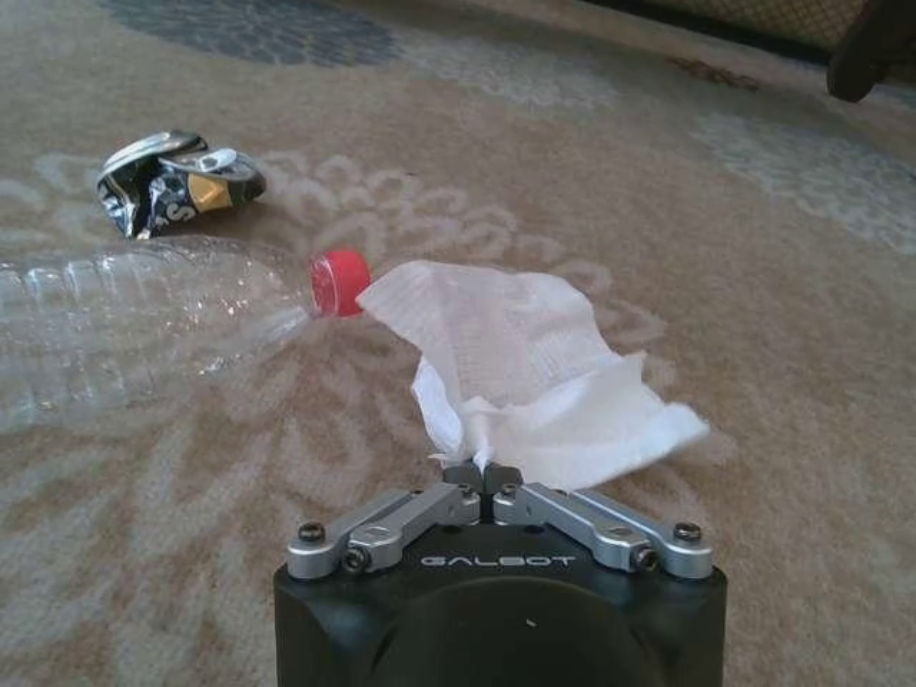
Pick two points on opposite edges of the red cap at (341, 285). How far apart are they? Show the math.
Real size ~ 3.1 cm
Edge pixels: (341, 251), (341, 317)
Size in the image = 317 - 251 = 66 px
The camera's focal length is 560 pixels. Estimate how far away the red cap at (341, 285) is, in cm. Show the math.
Distance = focal length * real size / size in the image = 560 * 3.1 / 66 = 26.3 cm
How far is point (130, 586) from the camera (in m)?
0.177
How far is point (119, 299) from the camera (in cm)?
20.9
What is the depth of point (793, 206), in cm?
59.3
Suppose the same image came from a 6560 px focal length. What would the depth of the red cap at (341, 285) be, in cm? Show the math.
Distance = focal length * real size / size in the image = 6560 * 3.1 / 66 = 308.1 cm
